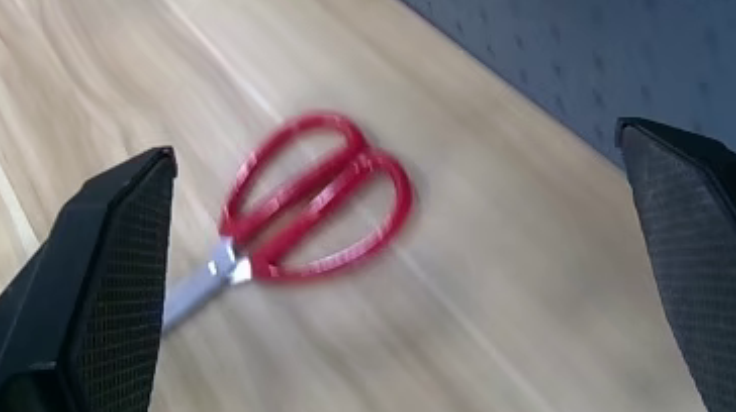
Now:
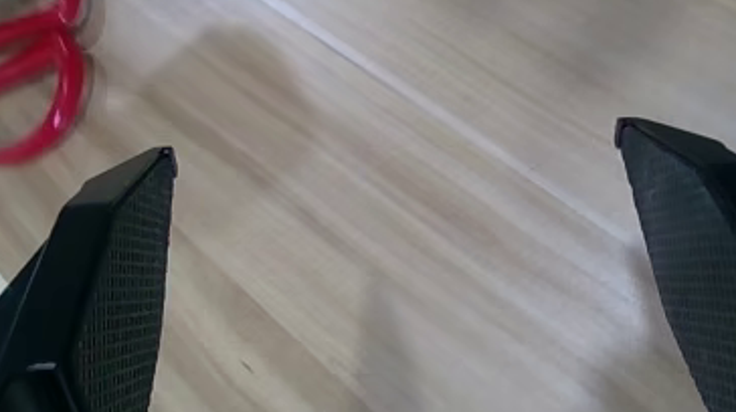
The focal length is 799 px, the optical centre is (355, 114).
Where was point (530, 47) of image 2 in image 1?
[612, 361]
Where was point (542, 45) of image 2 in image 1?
[622, 362]
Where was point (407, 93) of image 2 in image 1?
[506, 370]
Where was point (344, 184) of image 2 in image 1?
out of view
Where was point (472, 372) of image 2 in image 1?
out of view
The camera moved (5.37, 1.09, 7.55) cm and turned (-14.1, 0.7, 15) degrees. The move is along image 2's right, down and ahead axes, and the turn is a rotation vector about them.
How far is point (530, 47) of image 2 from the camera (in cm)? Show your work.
Match in image 1: (612, 361)
Lens distortion: small
Corrected for the turn = (612, 361) rotated by (14.1, -0.7, -15) degrees = (621, 89)
Shift in x = 621 − 530 = 91 px
Pixels from centre = 621 − 355 = 266 px
Depth = (focal length × move right − pixels from centre × move ahead) / shift = (799 × 5.37 − 266 × 7.55) / 91 = (4290.63 − 2008.3) / 91 = 2282.33 / 91 = 25.1 cm
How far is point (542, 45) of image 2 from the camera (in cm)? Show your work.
Match in image 1: (622, 362)
Lens distortion: small
Corrected for the turn = (622, 362) rotated by (14.1, -0.7, -15) degrees = (630, 87)
Shift in x = 630 − 542 = 88 px
Pixels from centre = 630 − 355 = 275 px
Depth = (focal length × move right − pixels from centre × move ahead) / shift = (799 × 5.37 − 275 × 7.55) / 88 = (4290.63 − 2076.25) / 88 = 2214.38 / 88 = 25.2 cm
